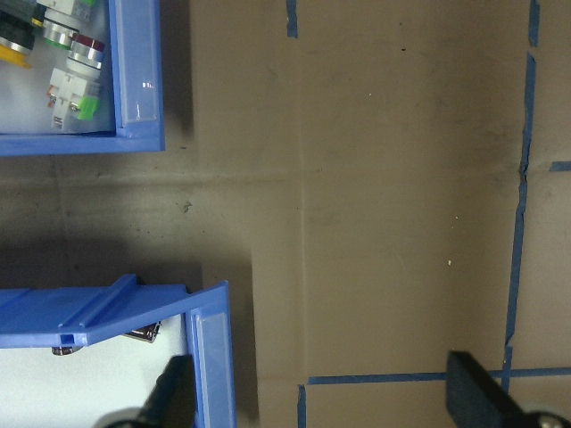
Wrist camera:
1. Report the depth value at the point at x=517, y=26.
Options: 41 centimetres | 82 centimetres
41 centimetres
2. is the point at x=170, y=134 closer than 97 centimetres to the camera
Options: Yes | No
Yes
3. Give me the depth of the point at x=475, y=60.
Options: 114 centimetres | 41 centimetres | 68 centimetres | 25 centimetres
41 centimetres
